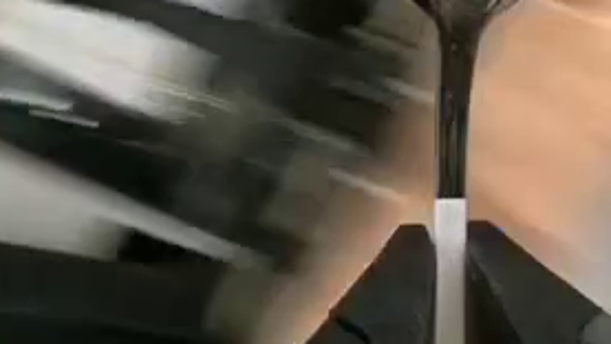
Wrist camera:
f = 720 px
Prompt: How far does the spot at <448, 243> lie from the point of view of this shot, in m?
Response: 0.096

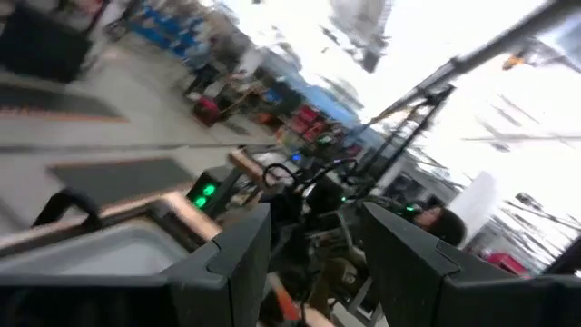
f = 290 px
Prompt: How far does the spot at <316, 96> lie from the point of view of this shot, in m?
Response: 4.790

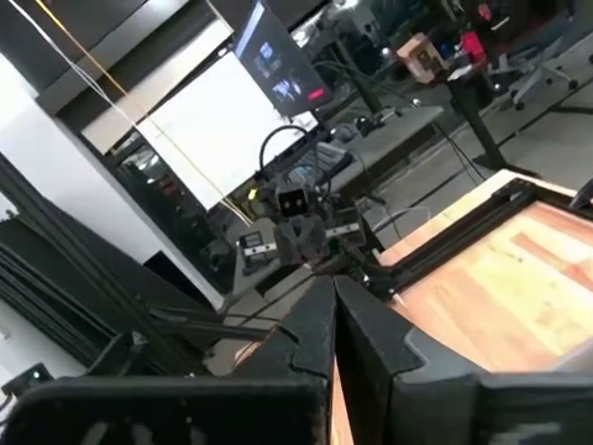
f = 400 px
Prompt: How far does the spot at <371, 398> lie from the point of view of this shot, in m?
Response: 0.070

